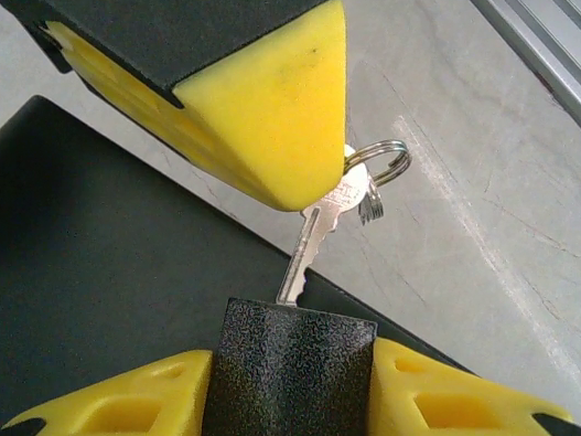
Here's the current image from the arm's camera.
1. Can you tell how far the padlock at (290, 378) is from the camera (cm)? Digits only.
8.2
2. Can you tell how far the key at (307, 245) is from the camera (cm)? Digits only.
10.0
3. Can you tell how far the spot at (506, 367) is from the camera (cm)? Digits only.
25.6
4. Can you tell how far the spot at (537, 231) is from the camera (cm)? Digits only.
27.7
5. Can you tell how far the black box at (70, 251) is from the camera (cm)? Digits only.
10.9
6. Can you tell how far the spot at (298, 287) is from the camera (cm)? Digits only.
10.1
